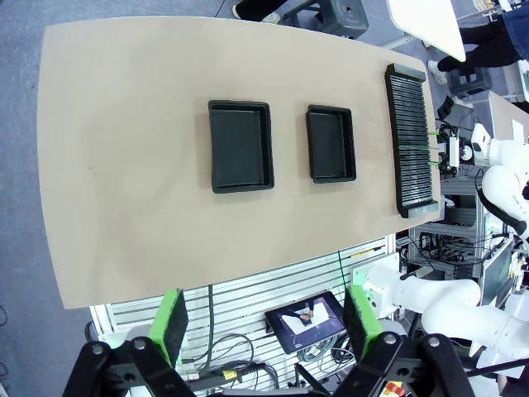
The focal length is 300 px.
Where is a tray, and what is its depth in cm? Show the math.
Position in the image: (240, 124)
Endpoints: (212, 147), (270, 144)
Size in the image = sqrt((270 - 212)^2 + (147 - 144)^2) = 58 px
Actual size ≈ 12.8 cm
Distance from the camera = focal length * actual size / size in the image = 300 * 12.8 / 58 = 66.2 cm
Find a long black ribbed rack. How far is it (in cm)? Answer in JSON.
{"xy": [416, 202], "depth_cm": 88.3}
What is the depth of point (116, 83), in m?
0.51
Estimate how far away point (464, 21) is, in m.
2.52
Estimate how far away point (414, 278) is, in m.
0.88
